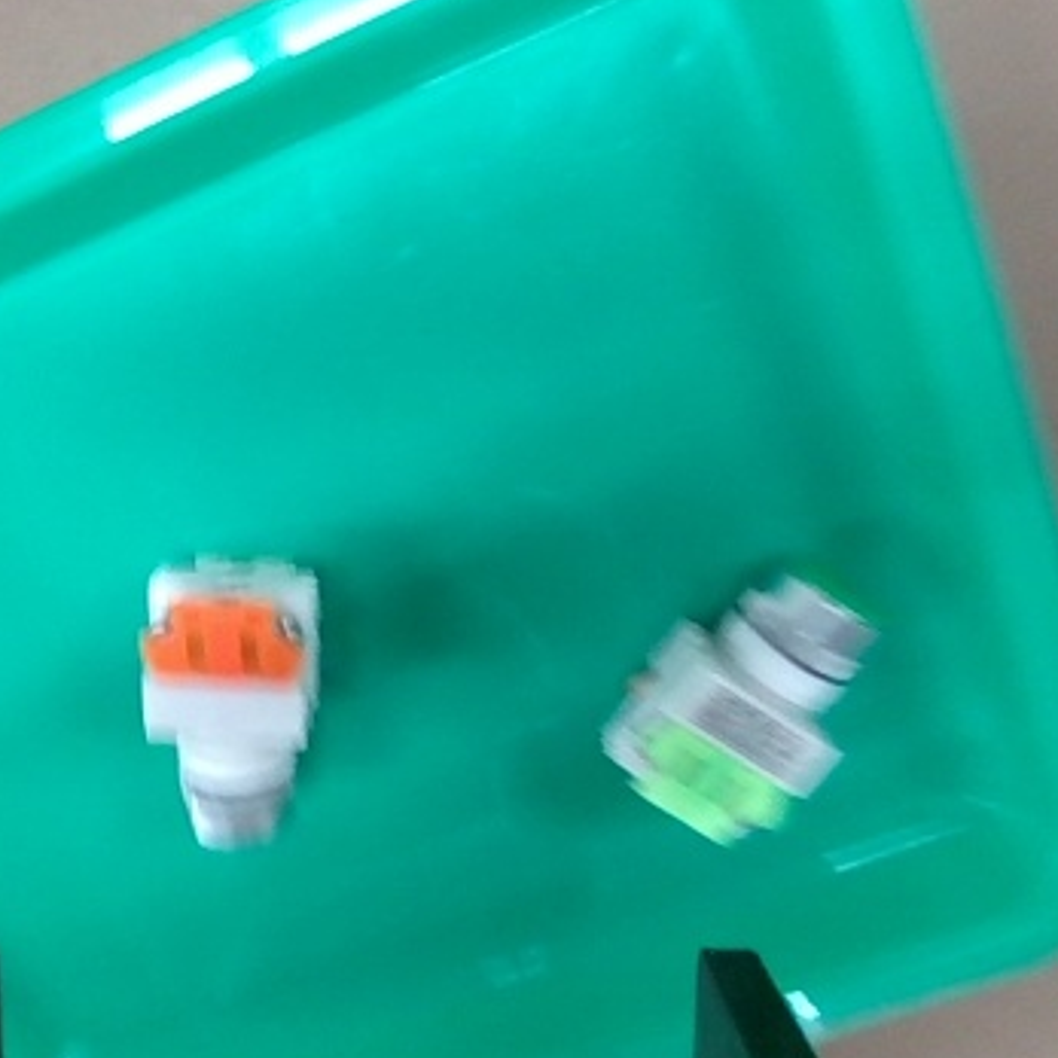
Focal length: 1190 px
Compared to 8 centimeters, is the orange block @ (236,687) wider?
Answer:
no
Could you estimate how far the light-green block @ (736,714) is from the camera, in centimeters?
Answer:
26.1 centimeters
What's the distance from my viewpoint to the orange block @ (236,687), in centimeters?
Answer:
26.0 centimeters
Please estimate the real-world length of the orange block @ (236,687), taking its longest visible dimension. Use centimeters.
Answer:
6.7 centimeters
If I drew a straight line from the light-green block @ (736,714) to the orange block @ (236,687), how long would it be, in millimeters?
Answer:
110 millimeters
